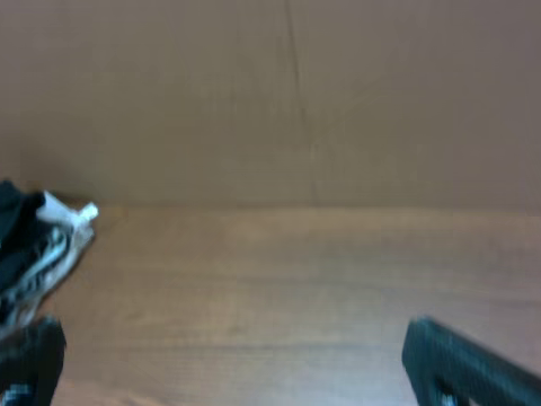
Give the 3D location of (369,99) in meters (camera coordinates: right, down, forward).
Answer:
(0.134, -0.142, 0.518)

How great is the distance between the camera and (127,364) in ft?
1.782

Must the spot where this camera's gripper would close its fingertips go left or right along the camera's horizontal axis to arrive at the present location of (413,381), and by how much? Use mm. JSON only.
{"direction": "right", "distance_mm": 46}

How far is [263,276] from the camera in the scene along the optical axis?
616 mm

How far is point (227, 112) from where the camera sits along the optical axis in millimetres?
567

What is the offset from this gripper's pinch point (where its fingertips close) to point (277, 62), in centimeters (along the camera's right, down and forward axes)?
(1.9, -22.2, 39.7)

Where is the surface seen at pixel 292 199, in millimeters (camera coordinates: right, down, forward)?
(40, -7, 701)

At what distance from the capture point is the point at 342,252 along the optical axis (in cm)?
62.4

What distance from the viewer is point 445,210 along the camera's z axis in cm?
64.8

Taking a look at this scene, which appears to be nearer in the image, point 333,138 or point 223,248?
point 333,138

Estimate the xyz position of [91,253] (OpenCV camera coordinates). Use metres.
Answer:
(-0.371, 0.104, 0.724)

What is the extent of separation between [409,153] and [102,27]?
0.484 meters

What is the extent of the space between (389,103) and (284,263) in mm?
297

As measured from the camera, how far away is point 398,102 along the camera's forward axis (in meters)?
0.514

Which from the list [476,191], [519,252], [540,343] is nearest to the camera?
[540,343]

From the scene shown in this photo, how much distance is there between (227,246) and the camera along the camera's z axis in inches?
26.53

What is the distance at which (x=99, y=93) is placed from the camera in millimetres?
570

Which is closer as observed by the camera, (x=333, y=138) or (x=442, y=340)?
(x=442, y=340)

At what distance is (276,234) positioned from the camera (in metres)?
0.675

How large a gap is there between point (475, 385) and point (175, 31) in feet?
1.668

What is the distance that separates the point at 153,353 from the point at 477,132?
1.869ft

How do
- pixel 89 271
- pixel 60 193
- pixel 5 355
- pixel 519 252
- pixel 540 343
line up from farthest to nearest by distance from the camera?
pixel 60 193 → pixel 89 271 → pixel 519 252 → pixel 540 343 → pixel 5 355

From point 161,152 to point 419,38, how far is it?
44.1 cm

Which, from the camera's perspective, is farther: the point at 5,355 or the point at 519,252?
the point at 519,252

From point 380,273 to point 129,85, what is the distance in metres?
0.489

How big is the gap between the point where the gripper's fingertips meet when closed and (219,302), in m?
0.521

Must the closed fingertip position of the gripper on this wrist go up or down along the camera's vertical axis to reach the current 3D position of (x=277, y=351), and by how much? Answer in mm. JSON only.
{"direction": "down", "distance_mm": 177}
